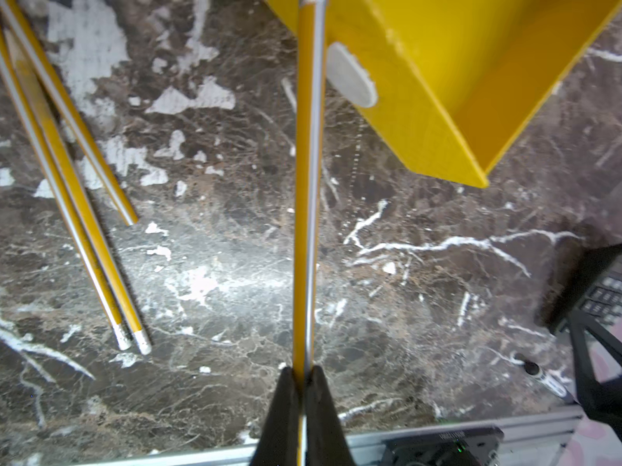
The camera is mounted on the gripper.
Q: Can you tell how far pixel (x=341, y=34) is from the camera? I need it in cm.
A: Along the camera's viewing axis, pixel (x=341, y=34) is 12.6 cm out.
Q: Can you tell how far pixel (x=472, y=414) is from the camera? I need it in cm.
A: Along the camera's viewing axis, pixel (x=472, y=414) is 35.4 cm out.
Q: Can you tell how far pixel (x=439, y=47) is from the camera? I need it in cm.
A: Along the camera's viewing axis, pixel (x=439, y=47) is 18.7 cm out.
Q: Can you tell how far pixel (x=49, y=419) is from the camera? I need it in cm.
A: Along the camera's viewing axis, pixel (x=49, y=419) is 17.7 cm out.
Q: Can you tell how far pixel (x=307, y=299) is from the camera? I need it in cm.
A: Along the camera's viewing axis, pixel (x=307, y=299) is 8.0 cm out.
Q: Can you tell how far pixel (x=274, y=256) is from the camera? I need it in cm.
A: Along the camera's viewing axis, pixel (x=274, y=256) is 19.6 cm out.
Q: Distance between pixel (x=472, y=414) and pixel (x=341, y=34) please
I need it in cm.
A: Taking depth into account, pixel (x=472, y=414) and pixel (x=341, y=34) are 43.6 cm apart.
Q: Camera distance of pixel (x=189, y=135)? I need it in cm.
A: The camera sees pixel (x=189, y=135) at a depth of 15.6 cm.
